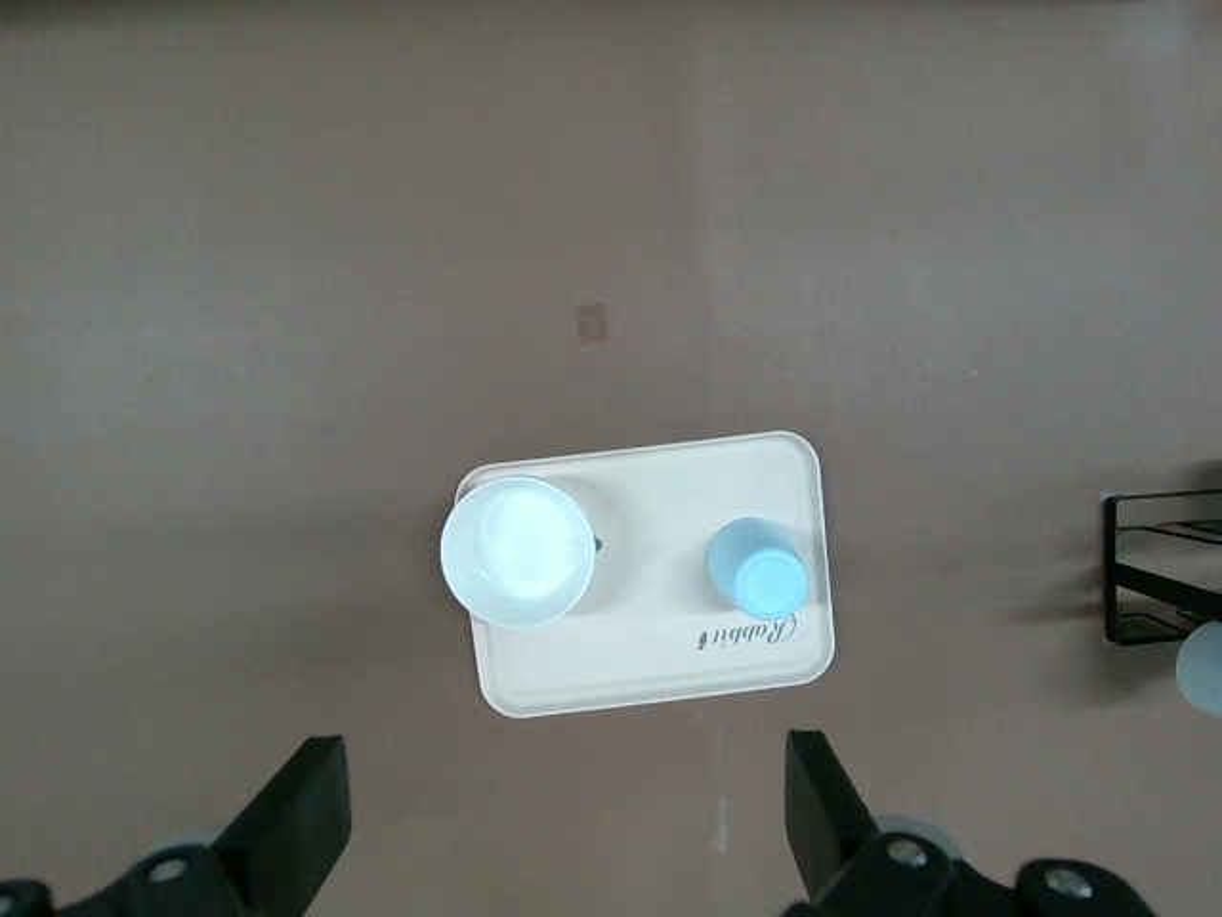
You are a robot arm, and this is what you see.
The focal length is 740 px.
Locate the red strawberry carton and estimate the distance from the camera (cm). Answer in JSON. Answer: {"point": null, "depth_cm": null}
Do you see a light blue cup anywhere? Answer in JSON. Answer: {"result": true}
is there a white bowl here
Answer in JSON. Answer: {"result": true}
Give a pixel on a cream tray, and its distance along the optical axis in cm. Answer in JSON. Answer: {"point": [631, 681], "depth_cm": 64.0}
